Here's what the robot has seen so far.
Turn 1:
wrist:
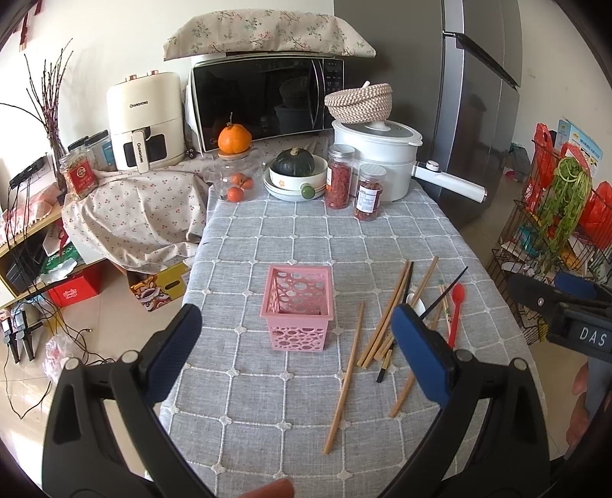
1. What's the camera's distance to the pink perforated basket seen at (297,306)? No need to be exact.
The depth is 0.33 m.
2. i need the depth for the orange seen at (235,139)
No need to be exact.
Estimated at 0.48 m.
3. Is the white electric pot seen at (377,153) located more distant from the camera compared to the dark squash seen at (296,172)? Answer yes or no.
No
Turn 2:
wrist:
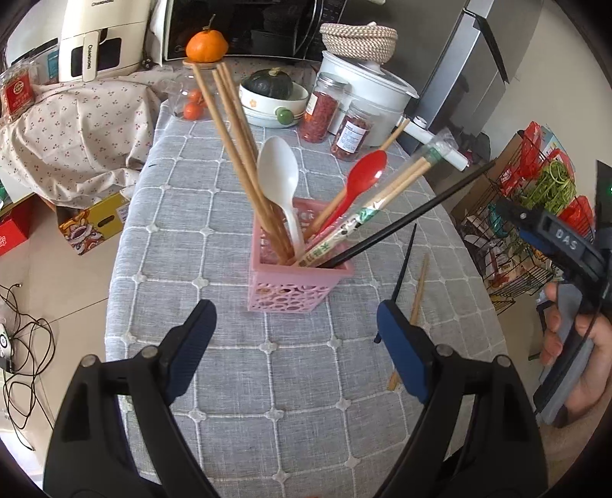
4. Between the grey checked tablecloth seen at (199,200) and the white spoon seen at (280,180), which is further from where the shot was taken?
the grey checked tablecloth
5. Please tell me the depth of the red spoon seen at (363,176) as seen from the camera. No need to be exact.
The camera is 0.19 m from the red spoon seen at (363,176).
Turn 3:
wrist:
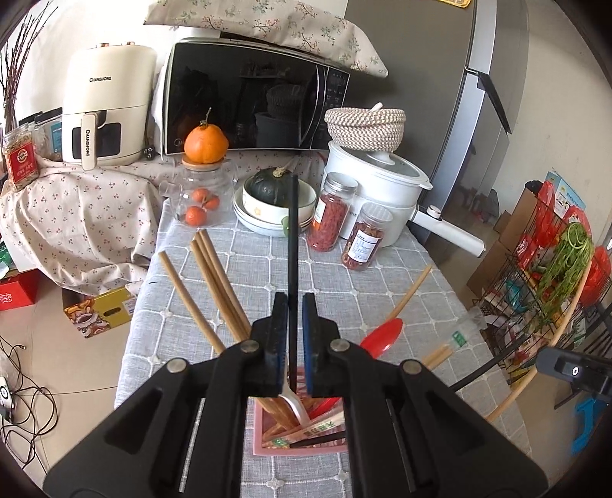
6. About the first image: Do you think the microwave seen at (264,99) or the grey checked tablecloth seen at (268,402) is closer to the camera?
The grey checked tablecloth is nearer the lens.
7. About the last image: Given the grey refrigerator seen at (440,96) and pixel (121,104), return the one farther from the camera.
It would be the grey refrigerator seen at (440,96).
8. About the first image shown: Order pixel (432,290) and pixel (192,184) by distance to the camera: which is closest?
It looks like pixel (432,290) is nearer.
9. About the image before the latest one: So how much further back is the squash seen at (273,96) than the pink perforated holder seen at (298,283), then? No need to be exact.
It's 0.22 m deeper.
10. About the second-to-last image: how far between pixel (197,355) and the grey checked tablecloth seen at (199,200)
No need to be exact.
~0.25 m
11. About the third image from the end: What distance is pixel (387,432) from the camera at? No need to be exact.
Its depth is about 0.20 m.
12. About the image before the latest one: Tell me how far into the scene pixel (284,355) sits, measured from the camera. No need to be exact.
0.21 m.
